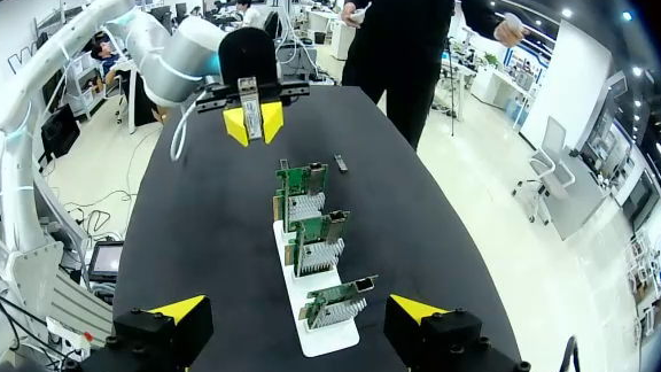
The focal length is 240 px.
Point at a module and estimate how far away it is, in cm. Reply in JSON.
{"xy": [298, 200], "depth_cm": 32.1}
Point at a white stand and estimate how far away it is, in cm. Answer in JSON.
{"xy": [318, 342], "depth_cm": 29.5}
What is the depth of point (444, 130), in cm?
227.6
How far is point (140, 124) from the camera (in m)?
2.032
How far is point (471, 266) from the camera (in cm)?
37.0
